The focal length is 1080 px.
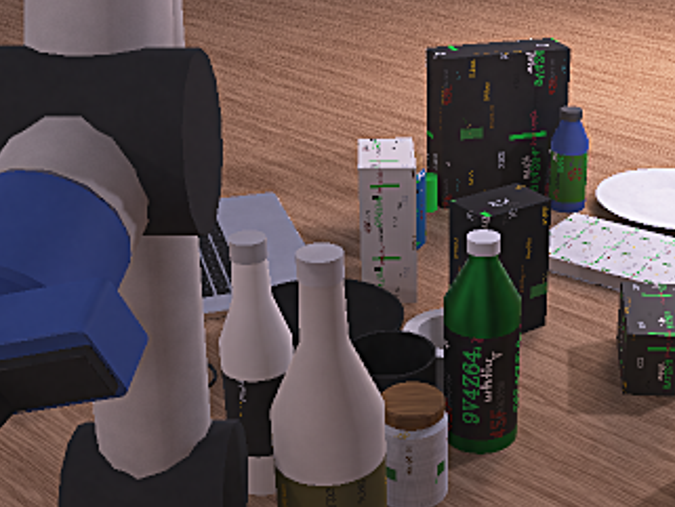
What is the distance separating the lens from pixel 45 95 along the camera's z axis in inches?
20.64

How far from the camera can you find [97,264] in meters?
0.477

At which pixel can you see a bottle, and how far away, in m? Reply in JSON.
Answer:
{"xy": [326, 457], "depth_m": 0.711}

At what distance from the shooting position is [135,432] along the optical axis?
704mm

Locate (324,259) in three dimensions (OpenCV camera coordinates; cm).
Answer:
(-0.7, 0.4, 68.2)

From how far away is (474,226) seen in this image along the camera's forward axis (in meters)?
1.117

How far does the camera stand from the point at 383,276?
49.52 inches

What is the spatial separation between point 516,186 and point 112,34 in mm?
702

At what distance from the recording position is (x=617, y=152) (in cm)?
171.9

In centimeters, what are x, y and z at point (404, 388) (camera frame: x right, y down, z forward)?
(5.8, 11.4, 91.9)

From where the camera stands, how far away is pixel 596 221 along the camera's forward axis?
1.415m

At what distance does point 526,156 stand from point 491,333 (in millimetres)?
638

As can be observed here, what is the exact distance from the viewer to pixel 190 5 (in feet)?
9.060
